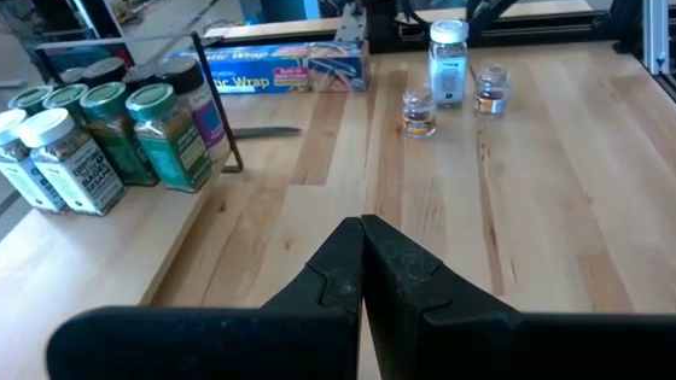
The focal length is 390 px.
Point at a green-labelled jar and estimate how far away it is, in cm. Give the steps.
Location: (109, 124)
Opposite edges: (98, 86), (133, 183)
Size in the image = √((133 − 98)² + (183 − 86)²) = 103 px
Actual size ≈ 10.6 cm
Depth = focal length × actual size / size in the image = 390 × 10.6 / 103 = 40.1 cm
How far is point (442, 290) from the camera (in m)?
0.064
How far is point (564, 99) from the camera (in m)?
0.503
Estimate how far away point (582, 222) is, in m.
0.360
